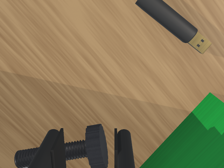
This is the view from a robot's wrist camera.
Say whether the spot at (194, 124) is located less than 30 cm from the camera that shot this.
Yep

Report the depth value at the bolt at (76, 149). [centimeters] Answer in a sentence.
It's about 14.5 cm away.

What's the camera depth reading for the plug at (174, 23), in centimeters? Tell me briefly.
Depth: 12.7 cm.

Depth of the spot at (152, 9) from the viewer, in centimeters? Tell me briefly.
About 12.6 cm.

